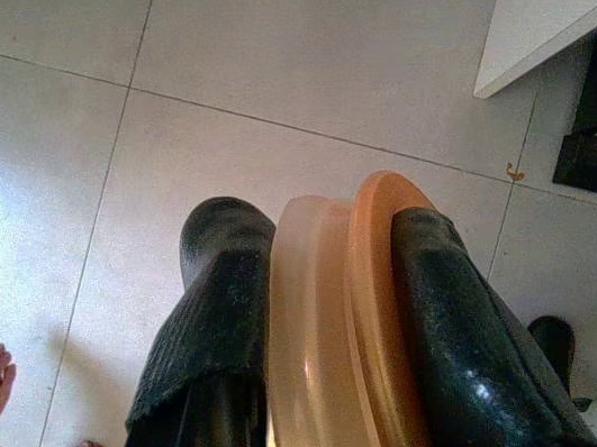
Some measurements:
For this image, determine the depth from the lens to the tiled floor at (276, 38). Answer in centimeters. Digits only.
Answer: 61.9
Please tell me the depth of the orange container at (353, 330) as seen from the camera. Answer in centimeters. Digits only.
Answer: 7.0
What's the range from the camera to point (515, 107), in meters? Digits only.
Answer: 0.606
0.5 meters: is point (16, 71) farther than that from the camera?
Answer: yes
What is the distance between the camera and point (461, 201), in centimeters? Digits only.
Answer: 62.1
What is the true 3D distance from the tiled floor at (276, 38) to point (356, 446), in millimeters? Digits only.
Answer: 627
